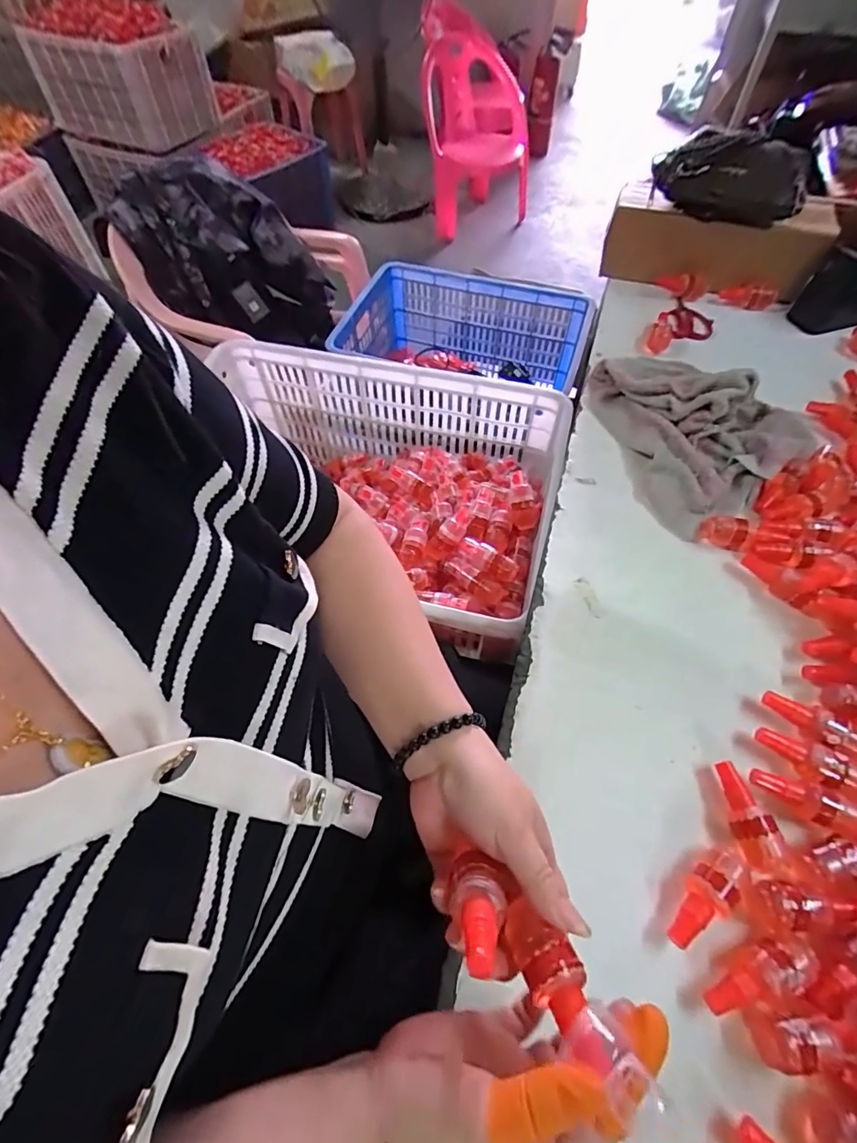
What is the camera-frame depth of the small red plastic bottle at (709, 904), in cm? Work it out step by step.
Edge pixels: (724, 850), (687, 948)
Physical size parallel to the image plane ≈ 7.5 cm
Size in pixels = √((724 - 687)² + (948 - 850)²) = 105 px
Focal length ≈ 480 px
Depth = focal length × physical size / size in pixels = 480 × 7.5 / 105 = 34.3 cm
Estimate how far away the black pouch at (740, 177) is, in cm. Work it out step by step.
Edge pixels: (650, 166), (807, 186)
Physical size parallel to the image plane ≈ 22.0 cm
Size in pixels = √((807 - 650)² + (186 - 166)²) = 158 px
Depth = focal length × physical size / size in pixels = 480 × 22.0 / 158 = 66.8 cm
